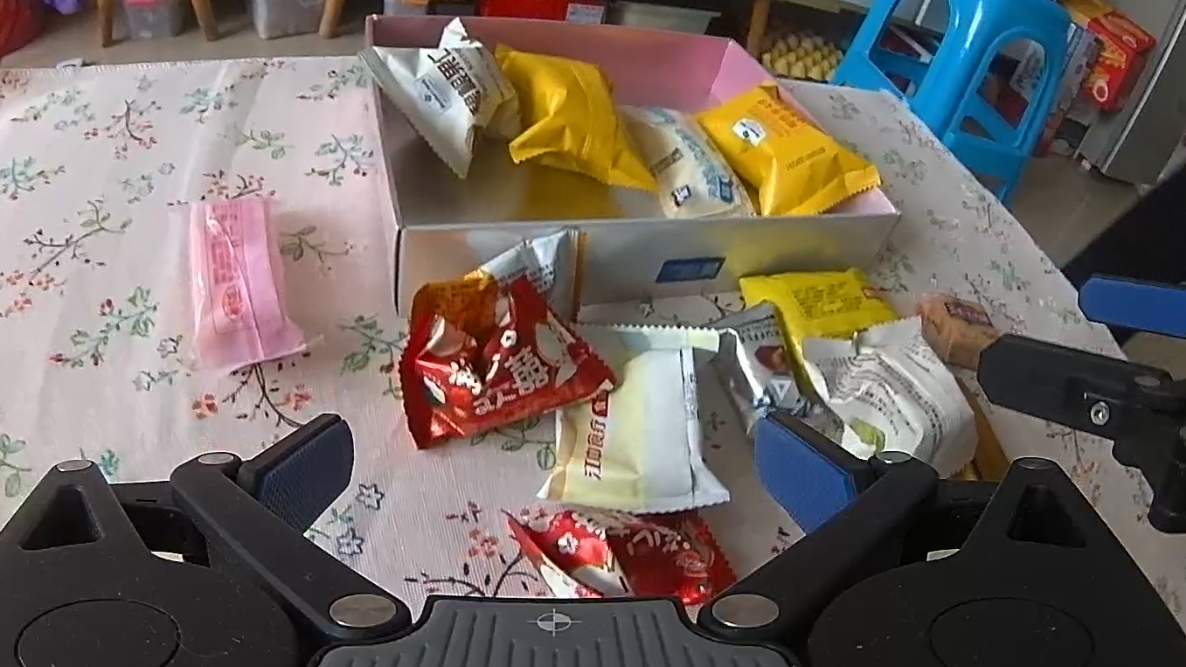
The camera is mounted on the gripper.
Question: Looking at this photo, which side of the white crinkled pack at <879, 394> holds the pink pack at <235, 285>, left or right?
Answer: left

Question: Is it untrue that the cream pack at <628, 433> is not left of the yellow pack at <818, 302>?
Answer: yes

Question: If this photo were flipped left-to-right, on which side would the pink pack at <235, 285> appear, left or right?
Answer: right

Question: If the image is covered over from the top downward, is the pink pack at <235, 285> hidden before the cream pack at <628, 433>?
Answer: yes

